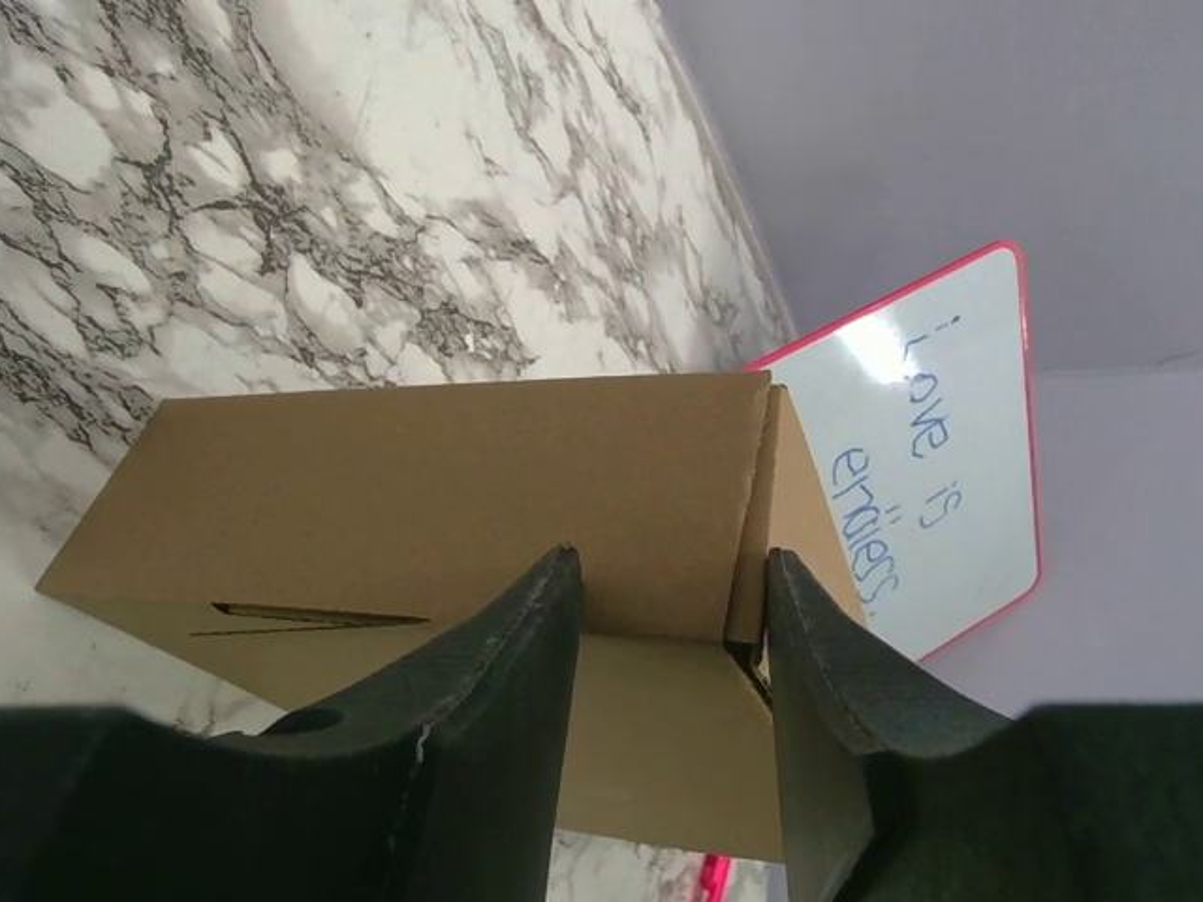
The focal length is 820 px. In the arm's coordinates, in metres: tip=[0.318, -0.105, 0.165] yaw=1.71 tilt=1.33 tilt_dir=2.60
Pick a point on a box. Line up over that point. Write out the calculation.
Box: at (312, 521)
Going straight down, the gripper lands at: (609, 560)
Gap right in the image ≈ 0.003 m
Gap up in the image ≈ 0.005 m
Image right, in the arm's axes = (cos(yaw), sin(yaw)) = (cos(1.71), sin(1.71)) = (-0.139, 0.990)
Image up, in the arm's axes = (-sin(yaw), cos(yaw)) = (-0.990, -0.139)
Move = gap right × image right + gap up × image up = 0.003 × (-0.139, 0.990) + 0.005 × (-0.990, -0.139) = (-0.005, 0.002) m
Goal = tip + move = (0.318, -0.105) + (-0.005, 0.002) = (0.313, -0.103) m
Length of the move = √((-0.005)² + 0.002²) = 0.005 m
Lined up already (within 0.02 m)? 0.005 < 0.02, so yes
